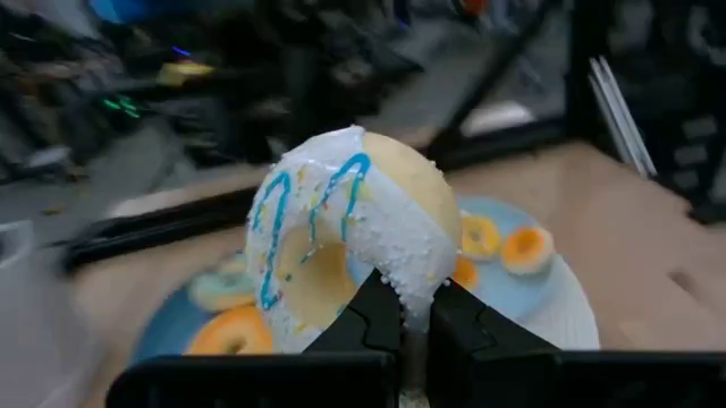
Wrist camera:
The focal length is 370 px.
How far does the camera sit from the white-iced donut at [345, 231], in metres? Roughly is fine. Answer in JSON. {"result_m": 0.10}
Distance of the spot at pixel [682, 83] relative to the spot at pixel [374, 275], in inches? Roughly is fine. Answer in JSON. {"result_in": 27}
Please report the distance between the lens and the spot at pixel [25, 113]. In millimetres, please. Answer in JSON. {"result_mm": 3073}
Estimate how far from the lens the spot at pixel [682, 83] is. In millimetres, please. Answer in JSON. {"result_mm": 555}
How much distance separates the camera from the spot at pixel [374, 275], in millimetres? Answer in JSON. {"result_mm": 94}
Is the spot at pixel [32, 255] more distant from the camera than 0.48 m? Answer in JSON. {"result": false}
